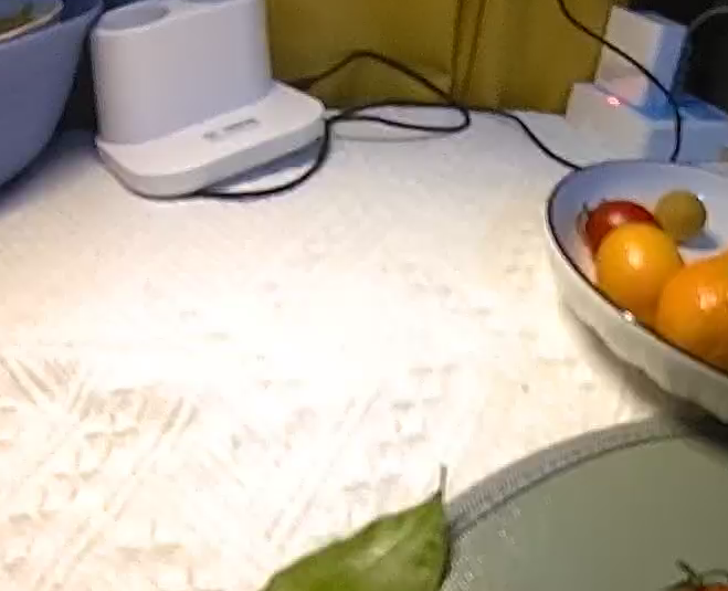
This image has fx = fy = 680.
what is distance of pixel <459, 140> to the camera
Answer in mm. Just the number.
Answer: 367
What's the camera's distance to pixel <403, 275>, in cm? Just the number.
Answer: 25.1
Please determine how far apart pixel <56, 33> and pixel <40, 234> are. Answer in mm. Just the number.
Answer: 86
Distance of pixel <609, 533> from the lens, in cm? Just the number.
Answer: 15.6
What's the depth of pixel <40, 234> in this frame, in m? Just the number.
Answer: 0.268
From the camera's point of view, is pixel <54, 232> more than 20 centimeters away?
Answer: yes
